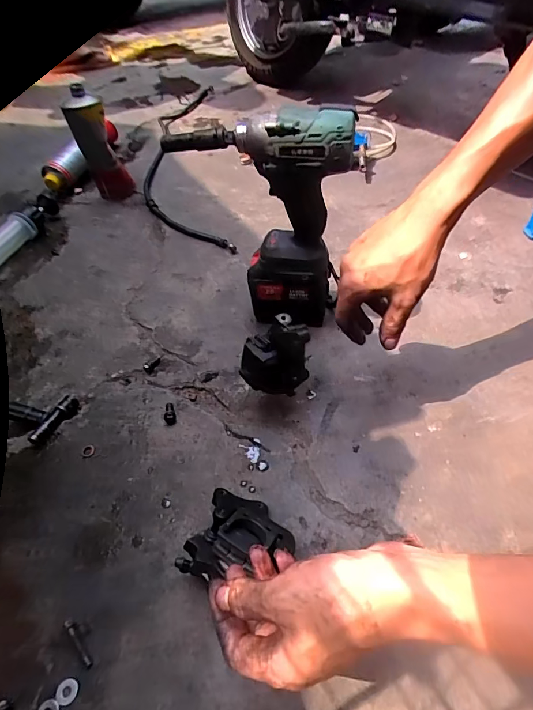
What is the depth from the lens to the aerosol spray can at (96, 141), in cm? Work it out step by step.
Opposite edges: (71, 83), (123, 200)
Real span parallel to the image plane ≈ 26.5 cm
Apparent span = √((123 - 71)² + (200 - 83)²) = 128 px
Focal length ≈ 400 px
Depth = focal length × real span / apparent span = 400 × 26.5 / 128 = 82.8 cm
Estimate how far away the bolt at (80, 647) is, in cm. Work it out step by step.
Opposite edges: (67, 619), (92, 667)
Real span parallel to the image plane ≈ 5.0 cm
Apparent span = √((92 - 67)² + (667 - 619)²) = 54 px
Depth = focal length × real span / apparent span = 400 × 5.0 / 54 = 37.0 cm
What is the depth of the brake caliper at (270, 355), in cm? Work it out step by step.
Opposite edges: (279, 314), (279, 395)
Real span parallel to the image plane ≈ 9.5 cm
Apparent span = 395 - 314 = 81 px
Depth = focal length × real span / apparent span = 400 × 9.5 / 81 = 46.9 cm
